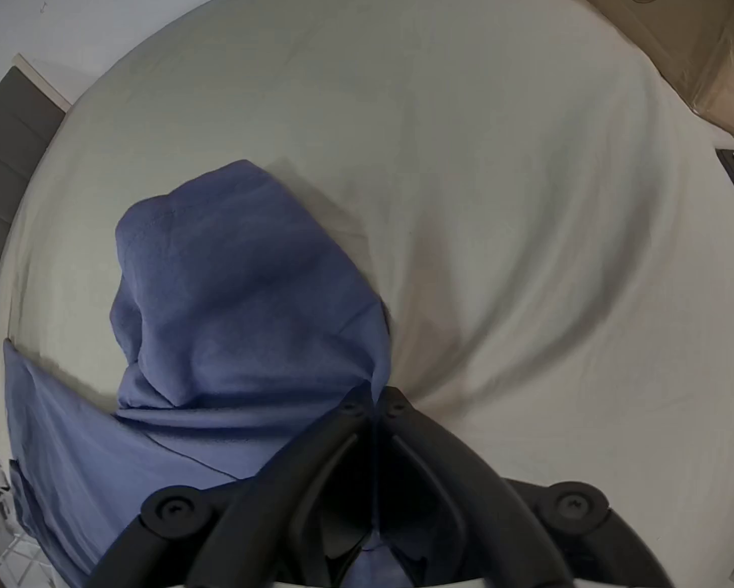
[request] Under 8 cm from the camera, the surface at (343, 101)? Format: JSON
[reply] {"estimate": false}
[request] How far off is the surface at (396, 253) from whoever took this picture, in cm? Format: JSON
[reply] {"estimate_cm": 11.8}
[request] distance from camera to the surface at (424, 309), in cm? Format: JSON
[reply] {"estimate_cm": 11.0}
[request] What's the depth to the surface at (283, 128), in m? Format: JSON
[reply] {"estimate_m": 0.150}
